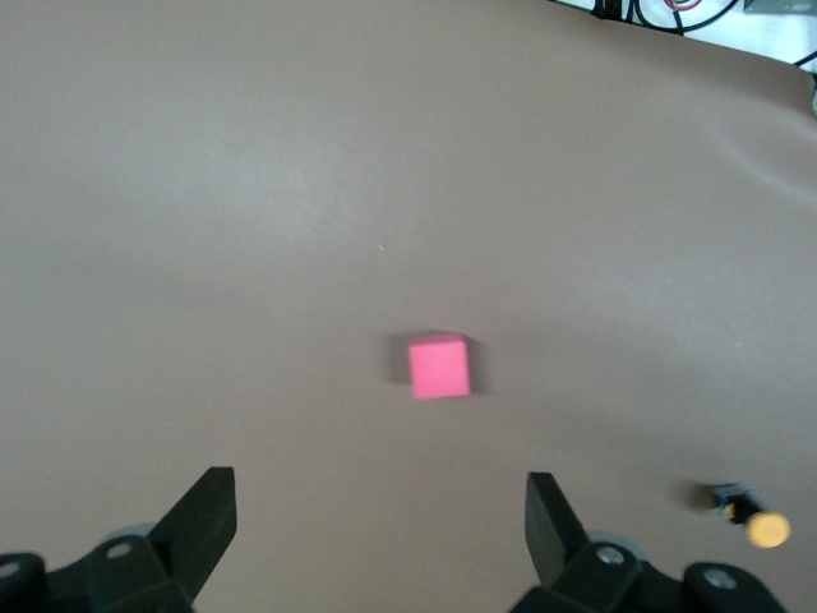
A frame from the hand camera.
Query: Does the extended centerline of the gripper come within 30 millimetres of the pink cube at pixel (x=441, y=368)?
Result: No.
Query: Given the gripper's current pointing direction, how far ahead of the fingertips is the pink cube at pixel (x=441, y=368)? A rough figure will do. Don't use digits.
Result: Three hundred sixty-nine millimetres.
